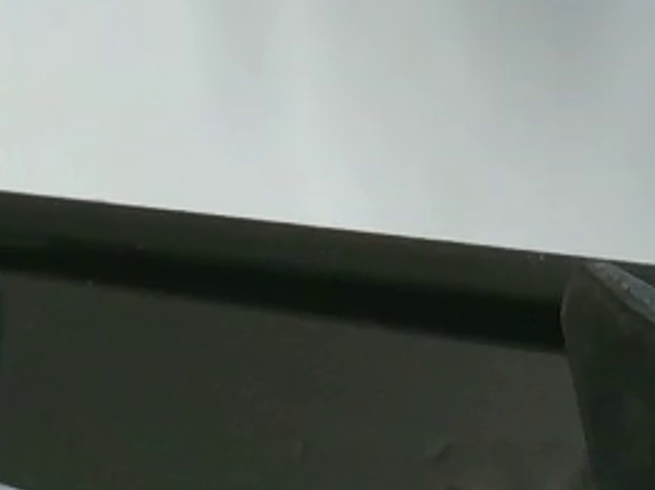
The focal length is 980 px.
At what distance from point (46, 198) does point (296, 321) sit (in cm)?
10.9

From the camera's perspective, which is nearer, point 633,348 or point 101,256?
point 633,348

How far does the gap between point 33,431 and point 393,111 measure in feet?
0.725

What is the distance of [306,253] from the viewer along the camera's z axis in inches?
12.63

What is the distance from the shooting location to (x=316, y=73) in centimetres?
29.3

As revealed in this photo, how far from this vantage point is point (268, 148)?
0.309 metres

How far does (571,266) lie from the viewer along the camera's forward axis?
28.4 cm

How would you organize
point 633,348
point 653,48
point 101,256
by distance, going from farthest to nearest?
point 101,256, point 653,48, point 633,348

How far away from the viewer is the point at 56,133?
0.343 metres

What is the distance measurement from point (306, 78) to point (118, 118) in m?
0.074

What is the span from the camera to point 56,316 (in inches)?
14.58

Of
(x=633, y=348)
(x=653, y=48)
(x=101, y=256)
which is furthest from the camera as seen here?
(x=101, y=256)

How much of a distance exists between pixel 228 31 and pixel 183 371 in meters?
0.128

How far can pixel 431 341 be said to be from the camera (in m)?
0.306

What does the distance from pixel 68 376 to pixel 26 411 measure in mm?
35

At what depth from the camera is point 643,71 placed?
255mm

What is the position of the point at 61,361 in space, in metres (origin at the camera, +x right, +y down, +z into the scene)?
(-0.108, 0.048, 0.379)

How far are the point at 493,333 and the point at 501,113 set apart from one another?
69 mm

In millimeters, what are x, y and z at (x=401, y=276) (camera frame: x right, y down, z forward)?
(23, 11, 311)

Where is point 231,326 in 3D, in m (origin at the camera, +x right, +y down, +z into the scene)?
(-0.035, 0.030, 0.337)

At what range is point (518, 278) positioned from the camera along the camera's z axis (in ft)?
0.966

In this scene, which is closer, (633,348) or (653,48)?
(633,348)
